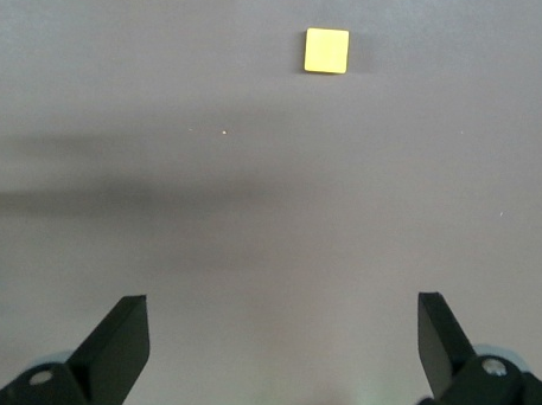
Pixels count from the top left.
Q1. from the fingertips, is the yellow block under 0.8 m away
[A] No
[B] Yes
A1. B

